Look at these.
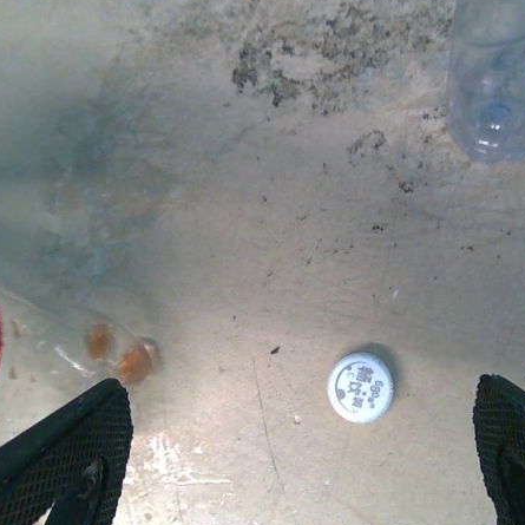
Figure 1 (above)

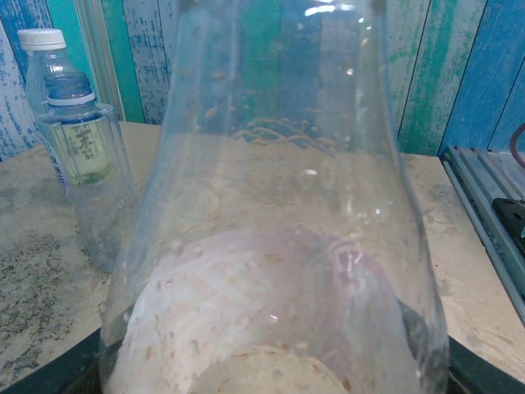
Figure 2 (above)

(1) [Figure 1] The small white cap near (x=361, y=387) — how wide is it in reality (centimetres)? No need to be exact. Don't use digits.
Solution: Three centimetres.
